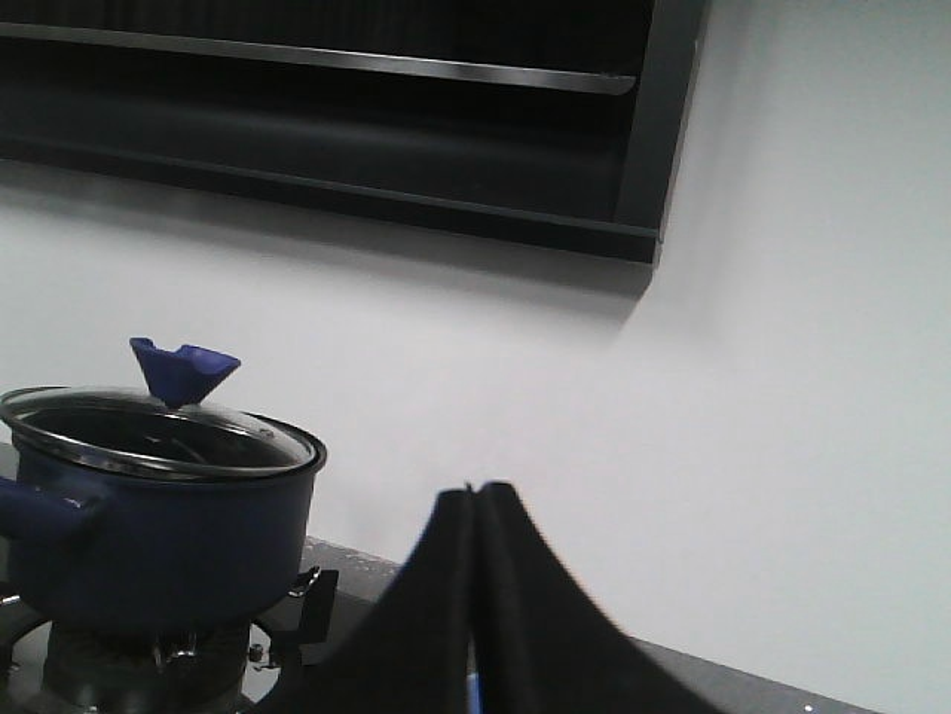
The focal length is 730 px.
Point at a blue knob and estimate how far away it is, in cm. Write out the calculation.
Location: (183, 368)
Opposite edges: (176, 408), (186, 344)
Apparent span = √((186 − 176)² + (408 − 344)²) = 65 px
Real span ≈ 3.7 cm
Depth = focal length × real span ÷ apparent span = 730 × 3.7 ÷ 65 = 41.6 cm
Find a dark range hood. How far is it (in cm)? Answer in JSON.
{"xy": [343, 104], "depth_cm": 65.3}
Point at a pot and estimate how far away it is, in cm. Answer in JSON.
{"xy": [156, 527], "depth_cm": 35.7}
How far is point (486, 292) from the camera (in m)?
0.647
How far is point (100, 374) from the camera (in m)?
0.788
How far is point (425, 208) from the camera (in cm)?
59.2
